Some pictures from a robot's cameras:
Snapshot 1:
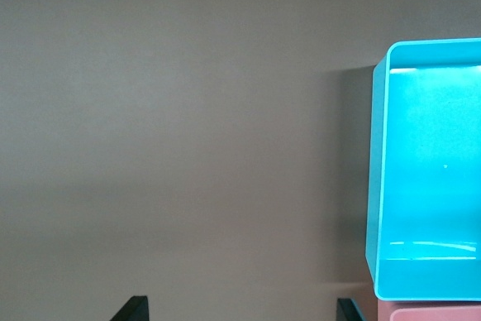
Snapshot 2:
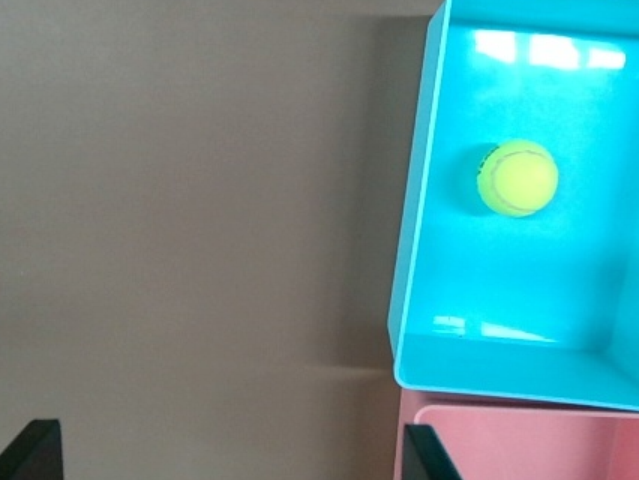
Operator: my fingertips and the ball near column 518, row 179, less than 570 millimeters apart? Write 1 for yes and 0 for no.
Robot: 1
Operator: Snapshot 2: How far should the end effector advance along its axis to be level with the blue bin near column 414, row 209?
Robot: About 318 millimeters.
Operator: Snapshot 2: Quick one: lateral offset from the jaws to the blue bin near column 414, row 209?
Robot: Right by 128 millimeters.
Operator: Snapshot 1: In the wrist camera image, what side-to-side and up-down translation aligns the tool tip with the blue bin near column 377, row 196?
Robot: Right by 157 millimeters / up by 21 millimeters.
